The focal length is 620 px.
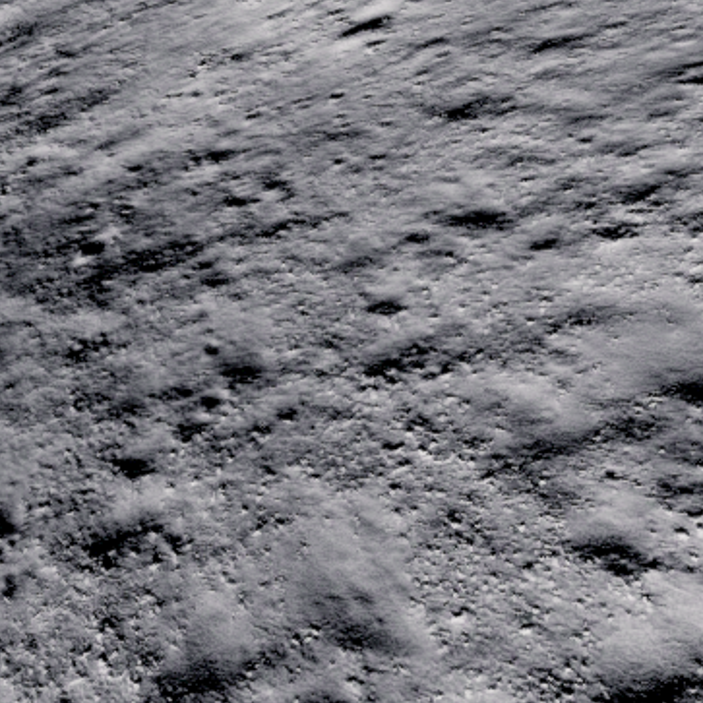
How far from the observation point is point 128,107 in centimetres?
1846

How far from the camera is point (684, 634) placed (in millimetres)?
5584

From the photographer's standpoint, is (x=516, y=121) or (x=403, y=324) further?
(x=516, y=121)

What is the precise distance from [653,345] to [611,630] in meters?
2.95

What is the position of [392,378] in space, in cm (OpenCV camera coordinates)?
(47, 28, 809)

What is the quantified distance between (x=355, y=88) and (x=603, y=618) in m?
11.4

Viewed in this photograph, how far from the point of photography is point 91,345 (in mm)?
10725

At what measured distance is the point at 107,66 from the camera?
73.9ft

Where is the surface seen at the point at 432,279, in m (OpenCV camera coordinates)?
(1.12, -1.07, 8.90)

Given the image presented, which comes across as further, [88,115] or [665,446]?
[88,115]

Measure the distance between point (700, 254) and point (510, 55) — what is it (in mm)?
6300

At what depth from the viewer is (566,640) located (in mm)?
5814

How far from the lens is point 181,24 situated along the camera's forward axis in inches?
894

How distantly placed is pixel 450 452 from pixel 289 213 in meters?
5.87

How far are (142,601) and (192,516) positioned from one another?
1039 millimetres

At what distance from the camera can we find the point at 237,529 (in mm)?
7473

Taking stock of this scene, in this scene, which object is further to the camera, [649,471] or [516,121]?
[516,121]

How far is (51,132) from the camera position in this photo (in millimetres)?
19456

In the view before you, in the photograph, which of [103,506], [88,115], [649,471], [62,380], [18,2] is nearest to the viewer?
[649,471]

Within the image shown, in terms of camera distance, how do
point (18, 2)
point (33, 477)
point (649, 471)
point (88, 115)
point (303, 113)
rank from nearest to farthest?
point (649, 471) < point (33, 477) < point (303, 113) < point (88, 115) < point (18, 2)

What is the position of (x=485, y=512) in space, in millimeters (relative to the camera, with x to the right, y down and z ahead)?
(1284, 1533, 6685)

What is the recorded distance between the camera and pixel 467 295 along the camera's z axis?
849 centimetres

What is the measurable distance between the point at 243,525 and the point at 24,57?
1281 inches
